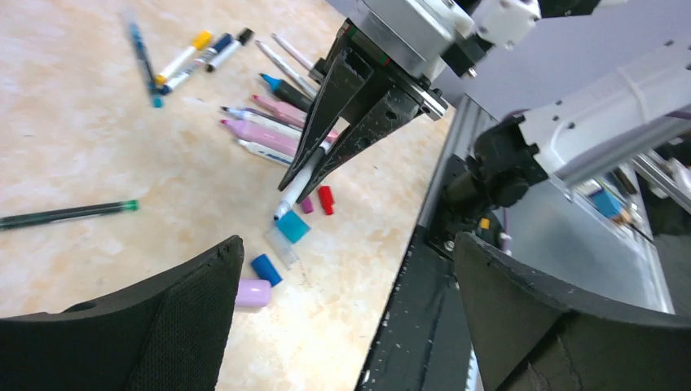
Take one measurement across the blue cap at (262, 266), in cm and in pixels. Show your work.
Actual span ≈ 3.0 cm
Endpoints: (256, 257), (275, 284)
Span in the image = √((275 - 256)² + (284 - 257)²) = 33 px
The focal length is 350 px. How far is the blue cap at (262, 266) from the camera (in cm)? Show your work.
Depth = focal length · actual span / span in the image = 350 · 3.0 / 33 = 31.8 cm
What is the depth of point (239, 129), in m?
0.378
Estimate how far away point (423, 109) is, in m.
0.209
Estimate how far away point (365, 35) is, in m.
0.189
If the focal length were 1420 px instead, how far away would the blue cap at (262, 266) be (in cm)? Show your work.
Depth = focal length · actual span / span in the image = 1420 · 3.0 / 33 = 129.1 cm
